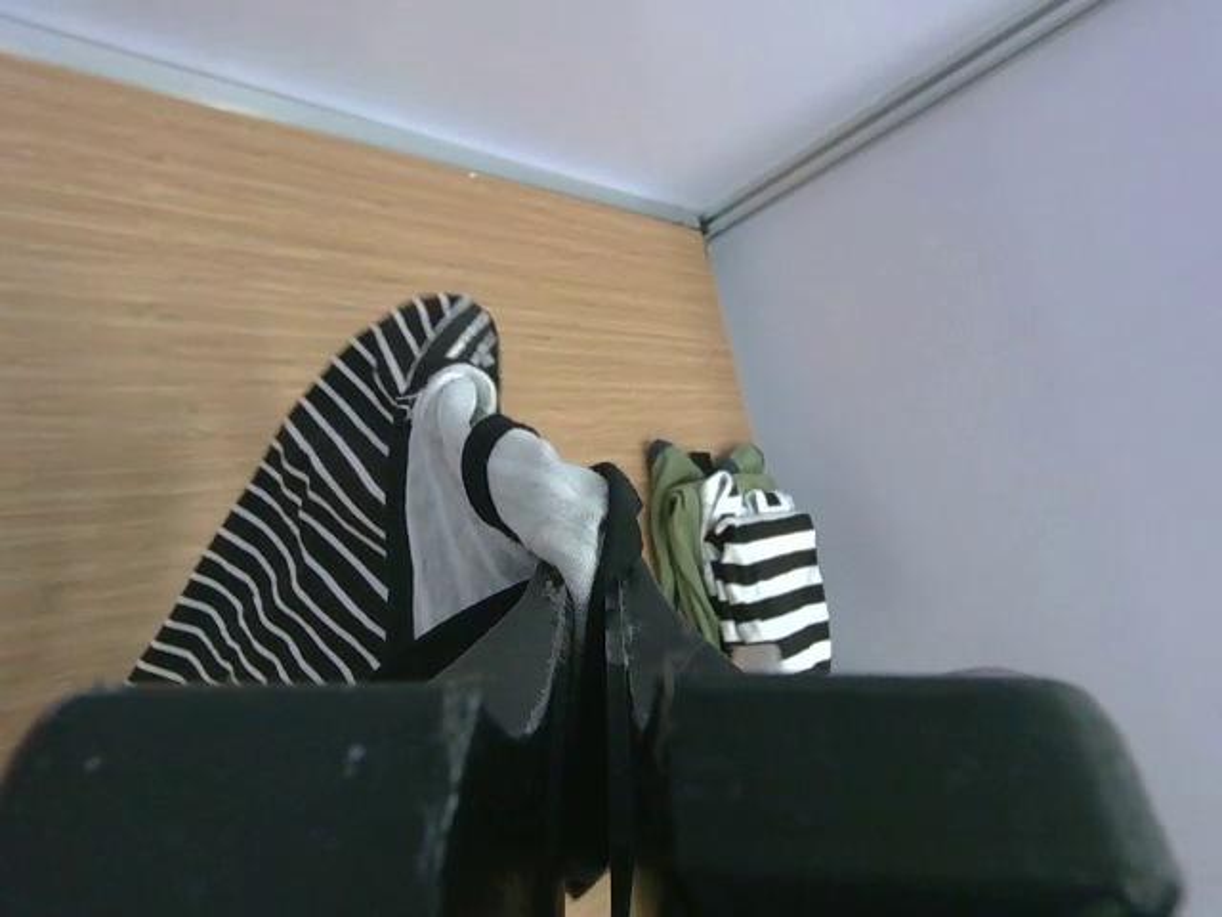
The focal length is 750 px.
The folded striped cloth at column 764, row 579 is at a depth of 71.6 cm.
